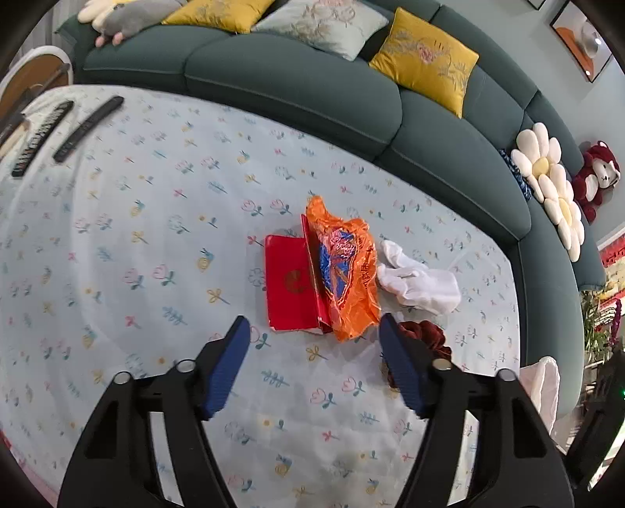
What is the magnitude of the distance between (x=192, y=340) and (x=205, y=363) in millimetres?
117

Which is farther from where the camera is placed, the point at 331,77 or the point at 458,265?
the point at 331,77

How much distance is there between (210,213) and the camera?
0.221 m

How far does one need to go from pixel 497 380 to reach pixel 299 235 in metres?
0.212

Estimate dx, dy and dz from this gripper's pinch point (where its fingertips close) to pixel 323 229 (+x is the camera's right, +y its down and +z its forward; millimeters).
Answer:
(8, -54, 59)

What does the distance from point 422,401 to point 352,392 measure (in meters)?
0.152

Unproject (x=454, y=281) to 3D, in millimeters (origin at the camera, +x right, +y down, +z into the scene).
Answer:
(166, 33, 247)

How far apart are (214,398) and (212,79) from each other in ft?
2.607

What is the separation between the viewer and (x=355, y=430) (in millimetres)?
175

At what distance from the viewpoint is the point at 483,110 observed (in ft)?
2.641

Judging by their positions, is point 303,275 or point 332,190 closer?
point 303,275

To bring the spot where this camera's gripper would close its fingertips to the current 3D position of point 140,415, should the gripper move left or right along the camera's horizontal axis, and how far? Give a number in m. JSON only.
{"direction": "left", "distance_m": 0.059}

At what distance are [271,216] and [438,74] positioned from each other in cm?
96.3

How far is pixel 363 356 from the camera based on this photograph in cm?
21.0

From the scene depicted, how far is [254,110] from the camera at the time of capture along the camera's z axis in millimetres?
613

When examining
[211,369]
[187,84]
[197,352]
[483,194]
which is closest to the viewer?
[211,369]

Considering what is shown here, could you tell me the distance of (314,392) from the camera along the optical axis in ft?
0.594

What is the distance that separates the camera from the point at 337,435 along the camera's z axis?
0.169 metres

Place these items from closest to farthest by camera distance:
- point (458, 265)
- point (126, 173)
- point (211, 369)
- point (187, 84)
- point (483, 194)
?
point (211, 369) → point (126, 173) → point (458, 265) → point (187, 84) → point (483, 194)

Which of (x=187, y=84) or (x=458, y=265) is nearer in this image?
(x=458, y=265)

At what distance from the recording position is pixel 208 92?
1.878ft

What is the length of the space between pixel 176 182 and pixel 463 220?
0.435m

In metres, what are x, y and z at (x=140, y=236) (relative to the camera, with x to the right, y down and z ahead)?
(-0.165, -0.017, 0.187)

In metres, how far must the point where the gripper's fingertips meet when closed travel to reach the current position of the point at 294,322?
0.074

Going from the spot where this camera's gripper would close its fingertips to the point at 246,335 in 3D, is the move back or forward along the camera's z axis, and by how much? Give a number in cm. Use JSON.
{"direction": "back", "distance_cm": 2.4}

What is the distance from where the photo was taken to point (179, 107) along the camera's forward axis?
27.0 centimetres

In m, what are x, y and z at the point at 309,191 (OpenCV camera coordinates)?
(-0.004, -0.073, 0.275)
